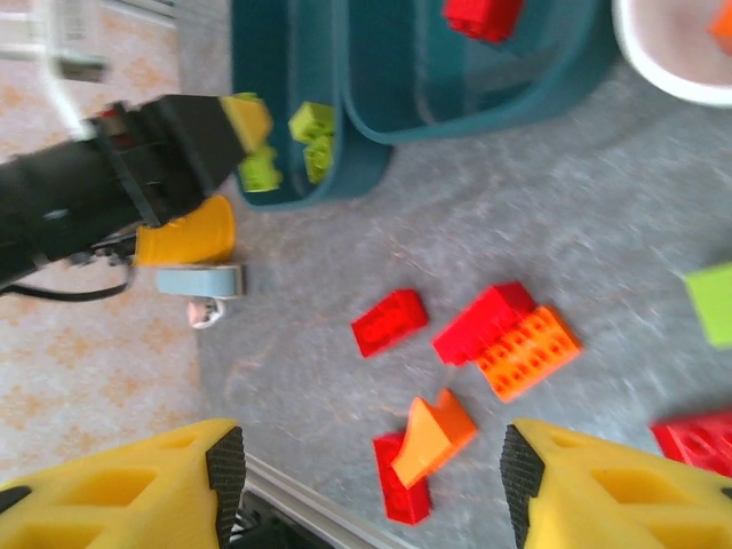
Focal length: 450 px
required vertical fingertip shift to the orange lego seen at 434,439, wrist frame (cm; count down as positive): 16.2
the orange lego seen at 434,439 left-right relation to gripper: right
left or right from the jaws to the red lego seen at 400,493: right
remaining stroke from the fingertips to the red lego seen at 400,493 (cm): 16.6
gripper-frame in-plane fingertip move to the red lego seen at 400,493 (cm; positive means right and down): [2.3, 23.4]
